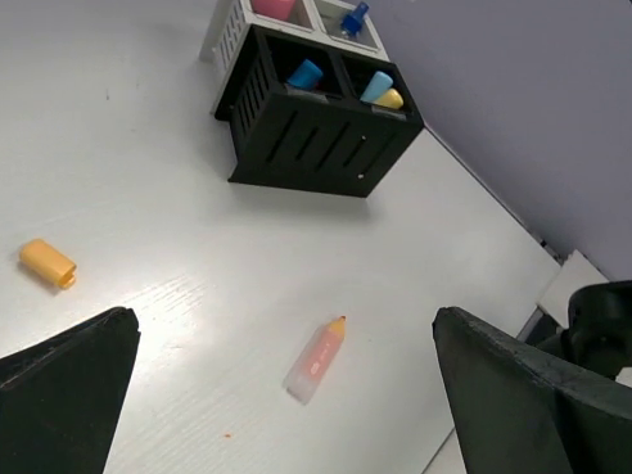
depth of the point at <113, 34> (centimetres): 61.2
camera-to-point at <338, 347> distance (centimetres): 48.7
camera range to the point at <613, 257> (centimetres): 79.1
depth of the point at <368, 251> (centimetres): 59.5
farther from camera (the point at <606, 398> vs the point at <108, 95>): point at <108, 95>
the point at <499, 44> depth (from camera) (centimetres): 78.2
